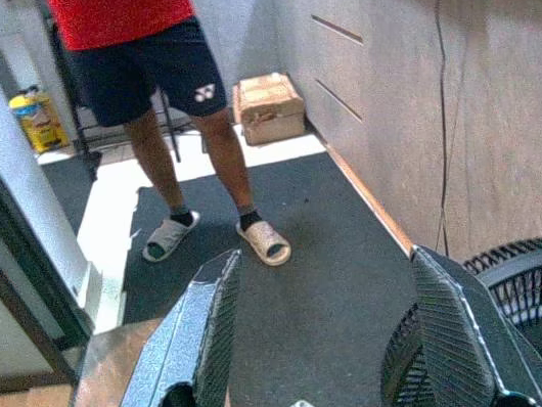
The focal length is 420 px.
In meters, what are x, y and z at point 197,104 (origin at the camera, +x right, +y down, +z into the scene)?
(-0.189, -0.254, 1.078)

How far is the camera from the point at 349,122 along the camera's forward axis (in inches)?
55.91

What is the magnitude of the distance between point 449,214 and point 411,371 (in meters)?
0.61

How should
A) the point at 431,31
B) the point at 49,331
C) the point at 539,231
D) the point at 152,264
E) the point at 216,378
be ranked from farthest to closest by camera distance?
the point at 152,264, the point at 49,331, the point at 431,31, the point at 539,231, the point at 216,378

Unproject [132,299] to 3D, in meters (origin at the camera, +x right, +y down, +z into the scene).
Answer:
(-0.399, 0.275, 1.188)

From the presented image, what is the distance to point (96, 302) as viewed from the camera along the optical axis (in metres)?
1.17

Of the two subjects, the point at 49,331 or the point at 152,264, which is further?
the point at 152,264

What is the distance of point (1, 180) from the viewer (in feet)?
2.83

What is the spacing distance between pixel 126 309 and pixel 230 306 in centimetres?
116.7

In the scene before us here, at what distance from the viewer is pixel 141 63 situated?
104.0 cm

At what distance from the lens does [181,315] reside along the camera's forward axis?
3.22 inches

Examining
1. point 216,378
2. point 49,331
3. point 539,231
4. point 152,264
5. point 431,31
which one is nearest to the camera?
point 216,378

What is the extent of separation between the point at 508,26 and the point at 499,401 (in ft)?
2.40

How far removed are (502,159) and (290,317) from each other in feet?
2.06

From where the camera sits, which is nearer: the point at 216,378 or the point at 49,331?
the point at 216,378

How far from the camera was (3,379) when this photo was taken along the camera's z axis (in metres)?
0.98

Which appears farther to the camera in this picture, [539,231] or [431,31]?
[431,31]

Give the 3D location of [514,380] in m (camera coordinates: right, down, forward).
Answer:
(0.040, 0.029, 0.066)

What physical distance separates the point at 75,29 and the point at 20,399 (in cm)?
88.4

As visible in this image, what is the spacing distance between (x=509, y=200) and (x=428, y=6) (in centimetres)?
41.5

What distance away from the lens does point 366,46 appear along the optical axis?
1.16m

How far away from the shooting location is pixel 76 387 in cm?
98.7

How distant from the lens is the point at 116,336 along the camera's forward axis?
108.9 centimetres
